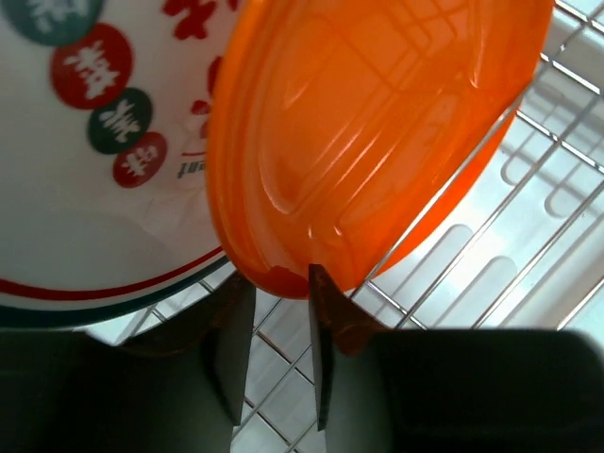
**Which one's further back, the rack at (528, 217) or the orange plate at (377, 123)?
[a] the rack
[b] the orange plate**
a

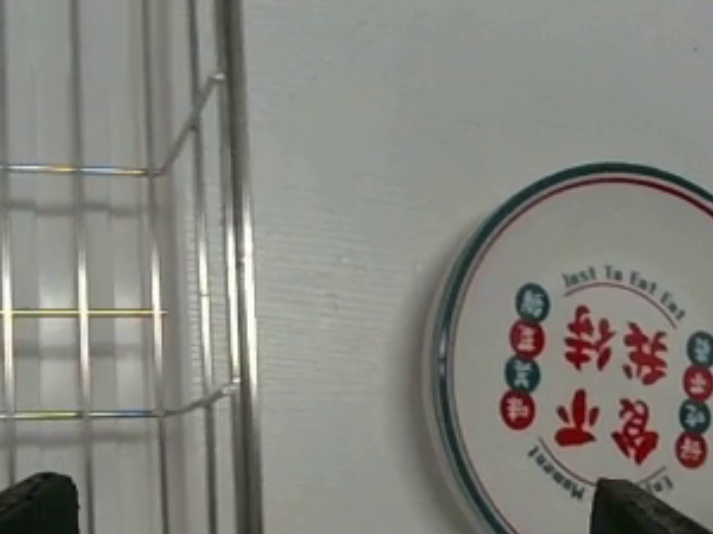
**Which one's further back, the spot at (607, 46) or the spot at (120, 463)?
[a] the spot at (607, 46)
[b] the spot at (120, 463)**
a

